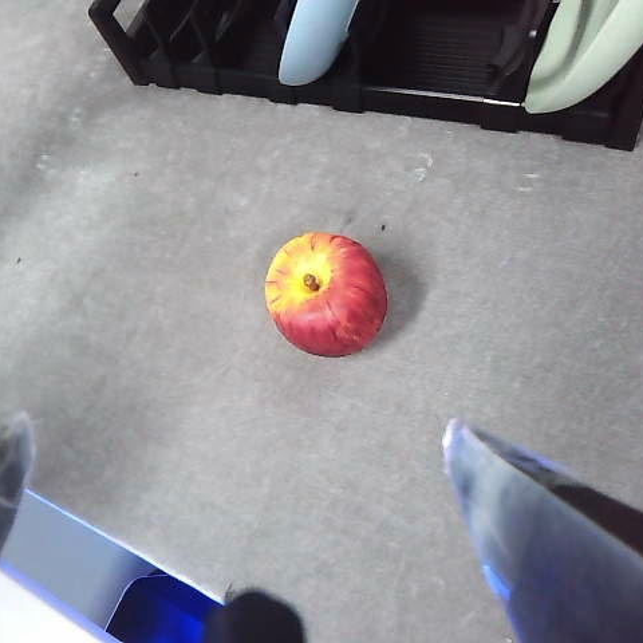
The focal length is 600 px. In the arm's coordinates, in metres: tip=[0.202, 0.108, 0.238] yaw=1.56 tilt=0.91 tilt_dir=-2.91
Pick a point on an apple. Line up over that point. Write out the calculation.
Apple: pixel (327, 298)
Where the gripper would land: (365, 565)
Offset right in the image ≈ 0.000 m
Offset up in the image ≈ 0.128 m
Image right, in the arm's axes = (cos(yaw), sin(yaw)) = (cos(1.56), sin(1.56)) = (0.011, 1.000)
Image up, in the arm's axes = (-sin(yaw), cos(yaw)) = (-1.000, 0.011)
Move = offset right × image right + offset up × image up = 0.000 × (0.011, 1.000) + 0.128 × (-1.000, 0.011) = (-0.128, 0.001) m
Target = tip + move = (0.202, 0.108) + (-0.128, 0.001) = (0.074, 0.109) m
Length of the move = √((-0.128)² + 0.001²) = 0.128 m
Already lined up (within 0.02 m)? 0.128 ≥ 0.02, so no
